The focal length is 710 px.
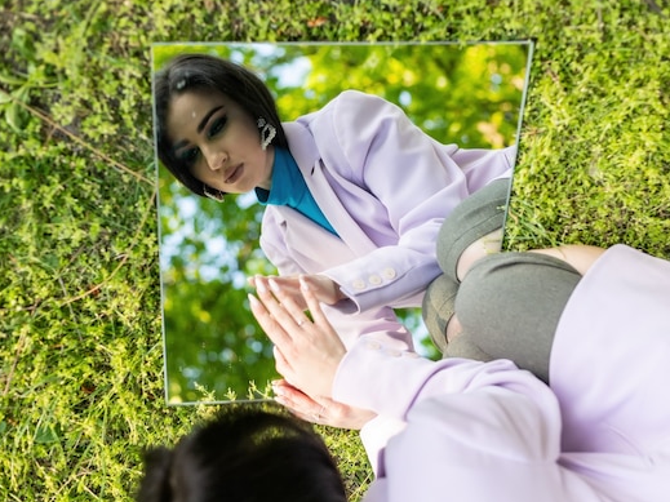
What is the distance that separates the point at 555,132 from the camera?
1309 mm

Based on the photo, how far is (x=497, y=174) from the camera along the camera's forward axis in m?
1.30

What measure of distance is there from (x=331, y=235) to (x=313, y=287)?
10 cm

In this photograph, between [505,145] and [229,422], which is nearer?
[229,422]

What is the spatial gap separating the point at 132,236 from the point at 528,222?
2.40ft

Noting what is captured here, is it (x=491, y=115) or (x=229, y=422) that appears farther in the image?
(x=491, y=115)

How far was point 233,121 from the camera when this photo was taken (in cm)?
113

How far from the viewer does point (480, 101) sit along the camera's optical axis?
1.24m

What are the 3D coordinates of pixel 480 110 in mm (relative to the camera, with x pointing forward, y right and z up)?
(1243, 258, 249)

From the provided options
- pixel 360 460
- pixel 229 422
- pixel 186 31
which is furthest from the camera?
pixel 360 460

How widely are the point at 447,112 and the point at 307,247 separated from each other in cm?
34

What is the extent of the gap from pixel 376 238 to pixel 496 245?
8.9 inches

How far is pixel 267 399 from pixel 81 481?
381 millimetres

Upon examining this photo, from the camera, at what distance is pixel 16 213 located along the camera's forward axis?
1.20 metres

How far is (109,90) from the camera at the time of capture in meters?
1.16

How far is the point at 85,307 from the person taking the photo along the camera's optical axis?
1270 mm

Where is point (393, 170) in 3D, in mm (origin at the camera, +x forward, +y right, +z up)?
(1215, 100, 138)

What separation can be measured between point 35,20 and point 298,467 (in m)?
0.79

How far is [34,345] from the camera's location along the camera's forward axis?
1271 mm

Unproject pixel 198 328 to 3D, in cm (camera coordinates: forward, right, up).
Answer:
(128, -25, -14)

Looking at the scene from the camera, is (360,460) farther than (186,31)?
Yes

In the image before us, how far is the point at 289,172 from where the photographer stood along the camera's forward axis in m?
1.19

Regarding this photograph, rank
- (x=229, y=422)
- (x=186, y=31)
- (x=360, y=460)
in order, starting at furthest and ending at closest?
(x=360, y=460), (x=186, y=31), (x=229, y=422)
